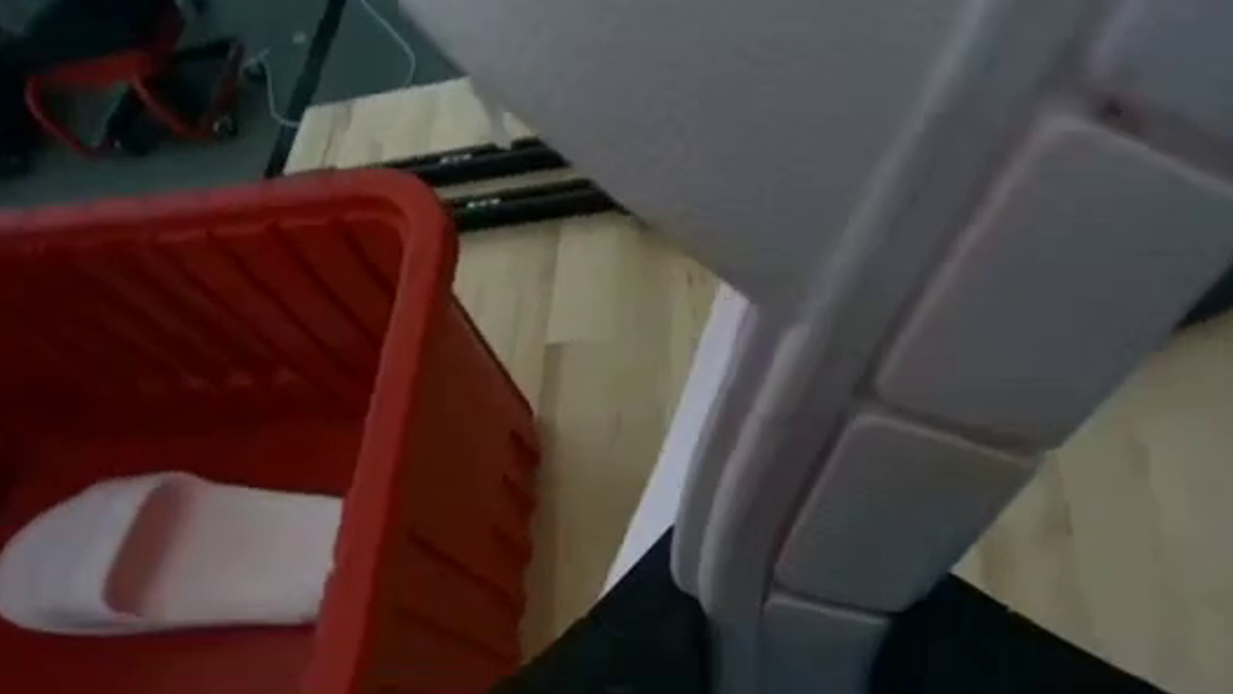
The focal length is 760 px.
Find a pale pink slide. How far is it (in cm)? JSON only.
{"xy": [169, 552], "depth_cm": 49.0}
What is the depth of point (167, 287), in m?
0.398
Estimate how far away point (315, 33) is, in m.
2.324
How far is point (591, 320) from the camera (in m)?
0.541
